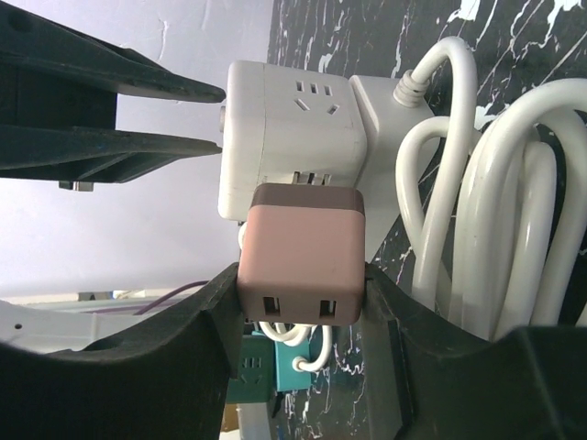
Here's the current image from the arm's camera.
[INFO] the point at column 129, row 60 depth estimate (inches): 7
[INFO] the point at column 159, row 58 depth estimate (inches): 24
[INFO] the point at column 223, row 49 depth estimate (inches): 24
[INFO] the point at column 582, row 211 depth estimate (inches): 4
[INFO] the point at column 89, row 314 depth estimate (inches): 19
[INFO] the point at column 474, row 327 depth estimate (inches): 4
